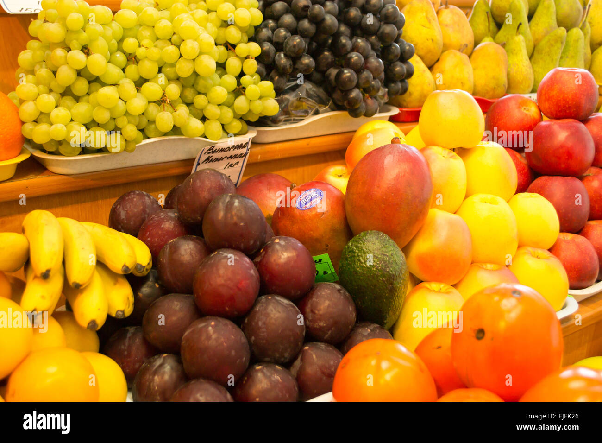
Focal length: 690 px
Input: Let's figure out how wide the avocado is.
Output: 6.3 centimetres
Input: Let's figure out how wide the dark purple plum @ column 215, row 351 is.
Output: 5.6 centimetres
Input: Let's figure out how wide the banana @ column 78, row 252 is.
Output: 2.8 centimetres
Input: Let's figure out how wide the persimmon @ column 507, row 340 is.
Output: 8.0 centimetres
